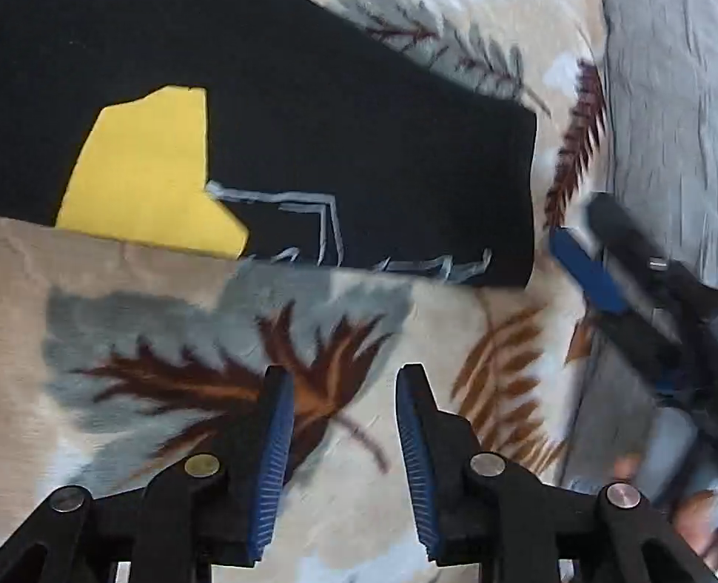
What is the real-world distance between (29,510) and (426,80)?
0.840 feet

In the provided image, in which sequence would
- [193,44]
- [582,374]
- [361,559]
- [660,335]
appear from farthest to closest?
[582,374], [660,335], [361,559], [193,44]

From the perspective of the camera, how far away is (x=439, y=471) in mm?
82

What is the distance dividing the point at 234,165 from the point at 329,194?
41 millimetres

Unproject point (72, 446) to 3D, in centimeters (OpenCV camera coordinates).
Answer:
(-9.6, 5.5, 12.7)

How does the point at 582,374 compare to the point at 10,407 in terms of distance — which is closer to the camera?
the point at 10,407

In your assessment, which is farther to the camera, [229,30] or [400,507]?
[400,507]

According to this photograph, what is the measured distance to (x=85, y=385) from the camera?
0.13 metres

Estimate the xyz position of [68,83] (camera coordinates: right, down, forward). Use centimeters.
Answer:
(-9.2, -6.4, 11.2)

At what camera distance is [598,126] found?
0.35 meters

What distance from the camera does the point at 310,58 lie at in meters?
0.17

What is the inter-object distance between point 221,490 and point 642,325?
0.799 ft

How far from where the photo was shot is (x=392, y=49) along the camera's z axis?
19.9cm

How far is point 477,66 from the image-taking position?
0.786 feet

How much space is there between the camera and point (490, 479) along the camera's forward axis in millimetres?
75

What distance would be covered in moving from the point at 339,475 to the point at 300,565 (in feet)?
0.16

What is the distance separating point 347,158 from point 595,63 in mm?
318

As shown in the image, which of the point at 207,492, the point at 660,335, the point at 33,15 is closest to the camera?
the point at 207,492

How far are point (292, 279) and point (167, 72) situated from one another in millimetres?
91

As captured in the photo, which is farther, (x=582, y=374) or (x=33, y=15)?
(x=582, y=374)

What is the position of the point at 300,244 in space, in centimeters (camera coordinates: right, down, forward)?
(-2.2, -1.8, 17.1)

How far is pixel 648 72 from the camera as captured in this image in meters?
0.32

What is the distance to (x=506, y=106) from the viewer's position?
0.26 meters
